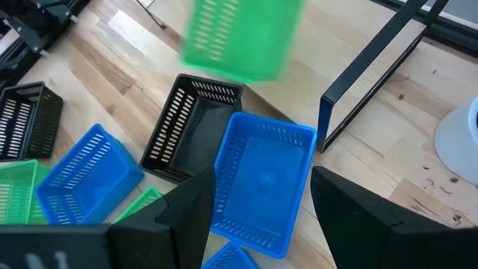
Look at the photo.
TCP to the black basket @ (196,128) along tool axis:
0.288 m
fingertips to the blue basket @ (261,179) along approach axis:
0.208 m
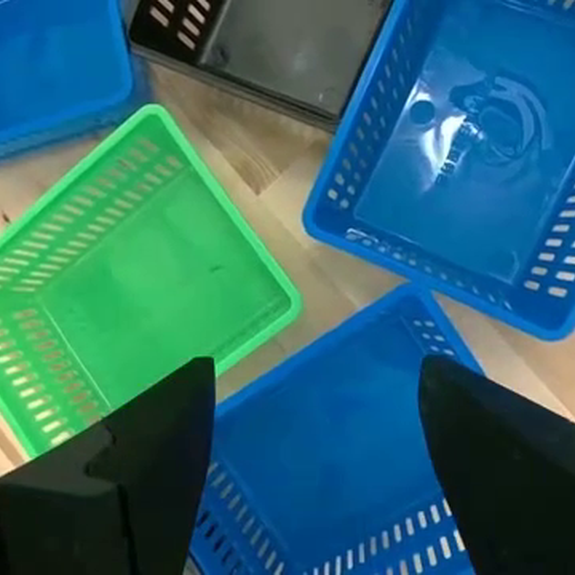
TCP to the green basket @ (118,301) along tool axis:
0.181 m
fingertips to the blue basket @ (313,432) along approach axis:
0.136 m
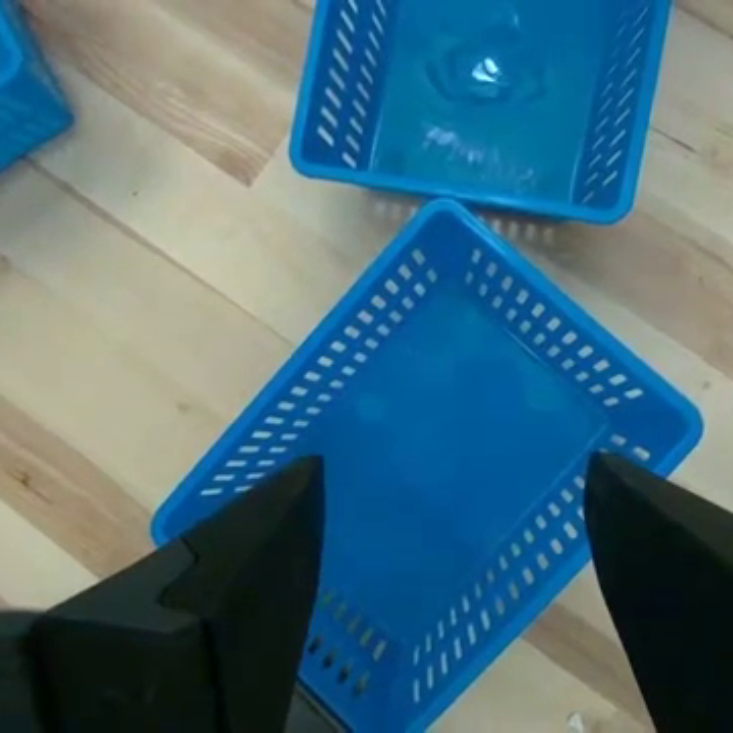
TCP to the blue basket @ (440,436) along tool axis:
0.148 m
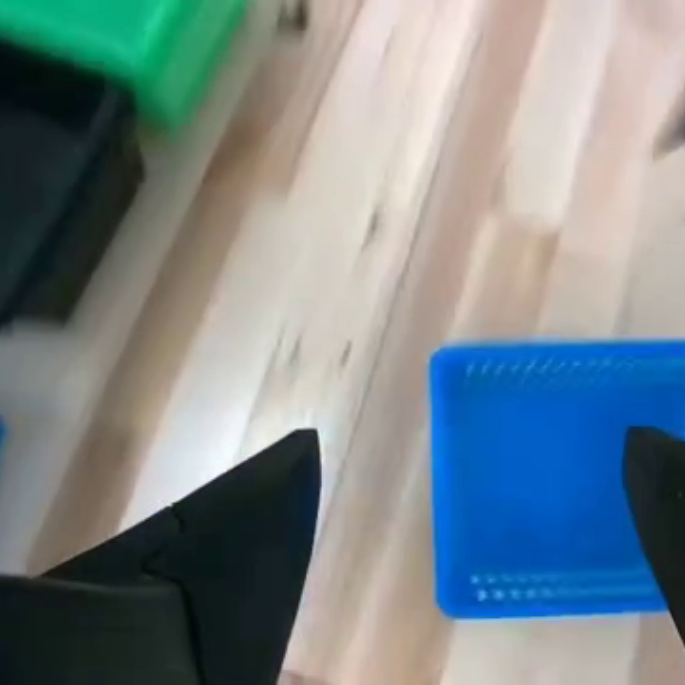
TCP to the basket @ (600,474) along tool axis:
0.187 m
